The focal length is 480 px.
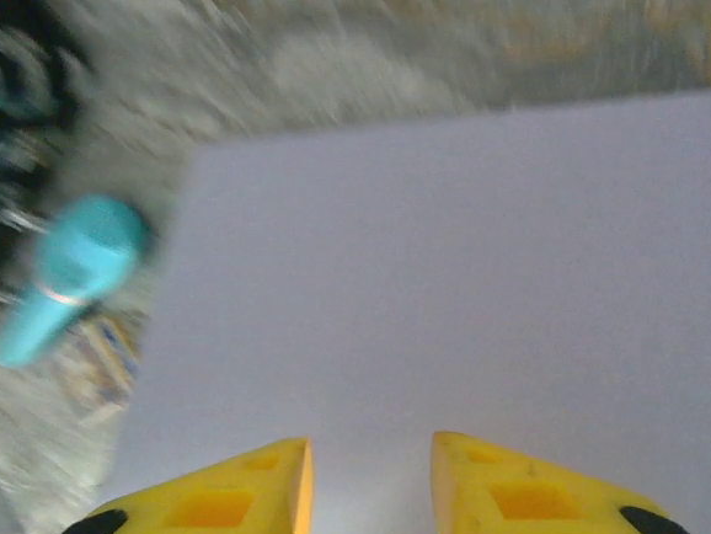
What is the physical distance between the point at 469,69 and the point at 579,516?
0.495 feet

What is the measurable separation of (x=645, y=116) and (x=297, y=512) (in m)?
0.149

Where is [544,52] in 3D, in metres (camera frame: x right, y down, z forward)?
(0.063, -0.071, 0.158)

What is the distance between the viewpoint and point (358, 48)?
188 millimetres

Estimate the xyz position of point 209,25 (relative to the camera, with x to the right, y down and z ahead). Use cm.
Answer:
(-6.6, -10.9, 21.8)

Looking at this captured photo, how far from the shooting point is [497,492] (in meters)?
0.070

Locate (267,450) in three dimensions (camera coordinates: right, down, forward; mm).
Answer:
(-15, 32, 84)

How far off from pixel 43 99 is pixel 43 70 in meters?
0.014

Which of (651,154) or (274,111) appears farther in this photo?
(274,111)

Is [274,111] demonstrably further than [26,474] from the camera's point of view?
No

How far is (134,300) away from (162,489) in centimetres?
26.7

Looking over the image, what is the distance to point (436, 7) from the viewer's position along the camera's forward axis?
0.170 m

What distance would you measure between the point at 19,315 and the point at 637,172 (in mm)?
363

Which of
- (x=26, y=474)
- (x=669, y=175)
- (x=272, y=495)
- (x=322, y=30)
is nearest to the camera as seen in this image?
(x=272, y=495)

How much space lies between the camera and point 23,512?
0.548m

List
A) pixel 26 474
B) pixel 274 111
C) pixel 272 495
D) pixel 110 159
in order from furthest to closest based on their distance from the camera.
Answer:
1. pixel 26 474
2. pixel 110 159
3. pixel 274 111
4. pixel 272 495

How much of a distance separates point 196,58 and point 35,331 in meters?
0.227

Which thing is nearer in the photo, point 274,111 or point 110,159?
point 274,111

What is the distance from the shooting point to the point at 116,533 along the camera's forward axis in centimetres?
6.0

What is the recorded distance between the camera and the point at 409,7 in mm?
174

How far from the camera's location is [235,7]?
0.686 feet

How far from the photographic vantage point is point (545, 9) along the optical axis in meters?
0.154

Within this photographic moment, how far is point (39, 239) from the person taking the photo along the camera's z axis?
33.9 cm
